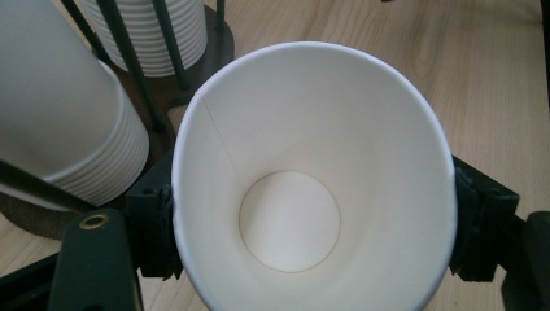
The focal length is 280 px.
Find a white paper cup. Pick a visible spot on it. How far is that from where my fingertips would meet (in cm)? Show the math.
Where the fingertips would meet: pixel (300, 160), depth ≈ 11.2 cm
White paper cup: pixel (314, 171), depth ≈ 12.8 cm
Ahead = object depth − fingertip depth = 12.8 − 11.2 = 1.6 cm
Right of the fingertips ≈ 0.8 cm
Down from the fingertips ≈ 0.5 cm
Distance = √(ahead² + right² + down²) = √(1.6² + 0.8² + 0.5²) = 1.9 cm
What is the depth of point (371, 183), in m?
0.10
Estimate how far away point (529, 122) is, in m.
0.25
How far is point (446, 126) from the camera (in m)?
0.24
